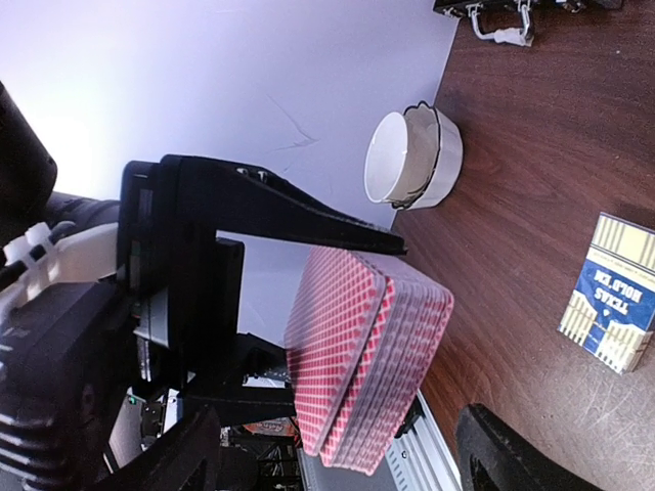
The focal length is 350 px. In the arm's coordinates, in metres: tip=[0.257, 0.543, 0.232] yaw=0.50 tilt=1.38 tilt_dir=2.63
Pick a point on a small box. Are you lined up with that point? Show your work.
Small box: pixel (610, 311)
Spot straight below the gripper: (338, 429)
Offset right in the image ≈ -0.002 m
Offset up in the image ≈ 0.051 m
Image right, in the arm's axes = (cos(yaw), sin(yaw)) = (cos(0.50), sin(0.50)) = (0.878, 0.479)
Image up, in the arm's axes = (-sin(yaw), cos(yaw)) = (-0.479, 0.878)
Move = offset right × image right + offset up × image up = -0.002 × (0.878, 0.479) + 0.051 × (-0.479, 0.878) = (-0.026, 0.044) m
New position = tip + move = (0.257, 0.543) + (-0.026, 0.044) = (0.231, 0.587) m
Distance to move = √((-0.026)² + 0.044²) = 0.051 m
Lined up (within 0.02 m)? 0.051 ≥ 0.02, so no
